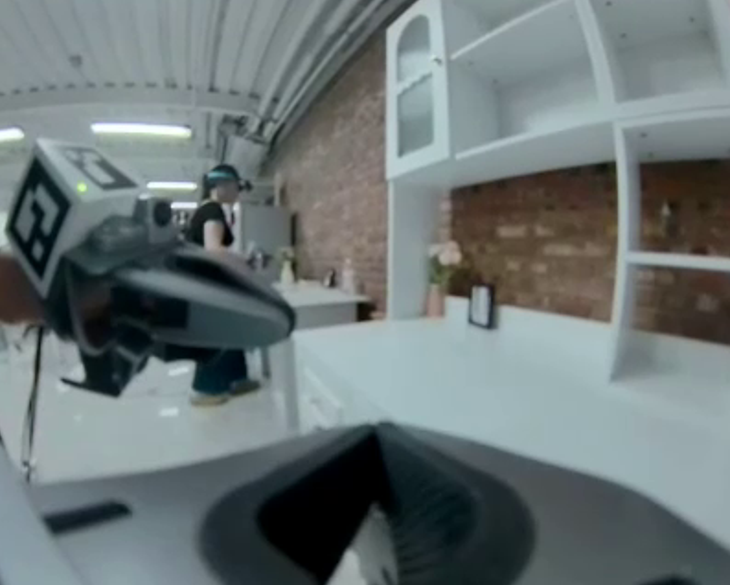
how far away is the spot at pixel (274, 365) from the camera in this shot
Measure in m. 1.720m
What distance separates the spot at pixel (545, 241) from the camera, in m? 0.779m
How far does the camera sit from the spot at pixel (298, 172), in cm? 280.0cm
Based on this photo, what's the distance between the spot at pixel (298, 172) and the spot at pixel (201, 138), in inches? 94.0in
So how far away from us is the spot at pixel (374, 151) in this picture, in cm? 156.4cm
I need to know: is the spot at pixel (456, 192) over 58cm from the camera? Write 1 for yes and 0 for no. 1
